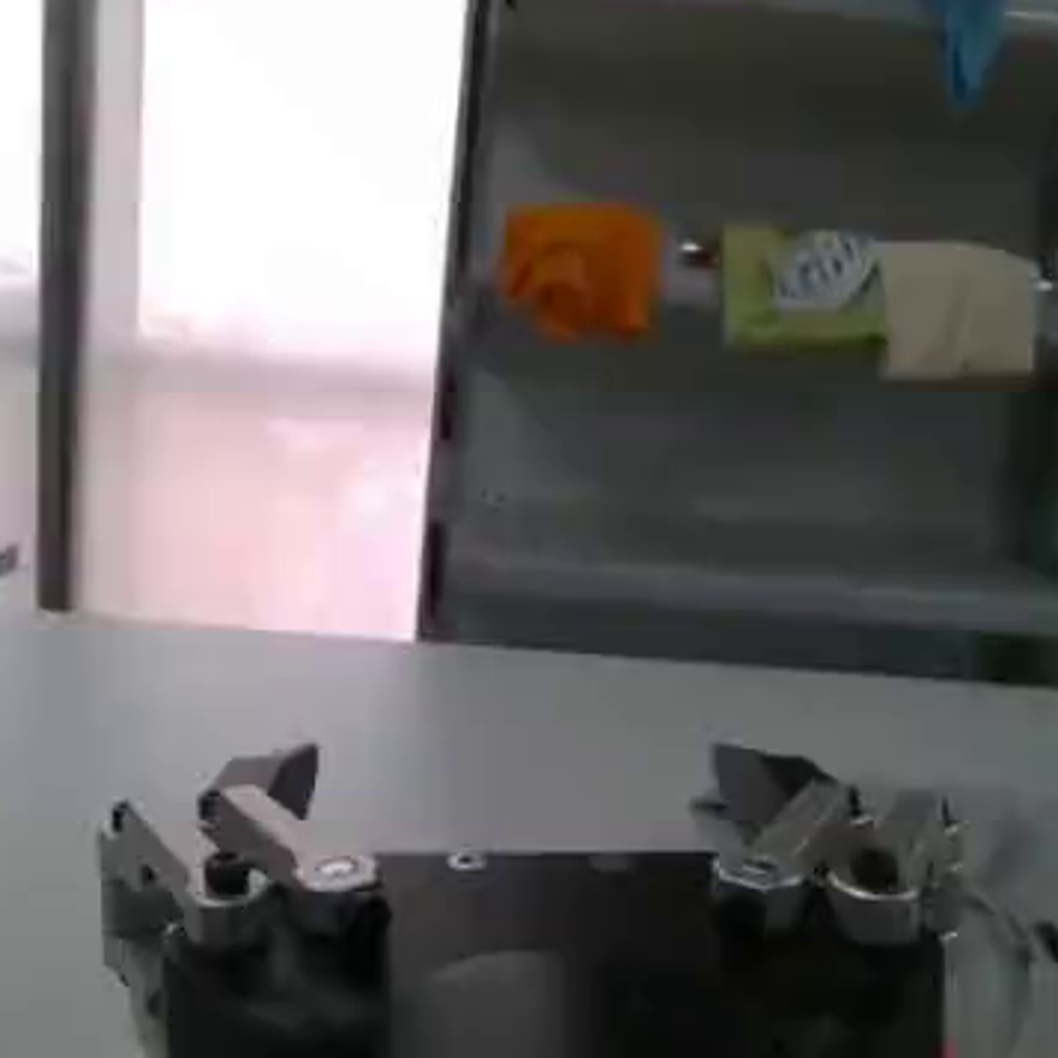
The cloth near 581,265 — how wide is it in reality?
Roughly 18.6 cm.
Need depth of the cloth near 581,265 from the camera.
111.8 cm or so.
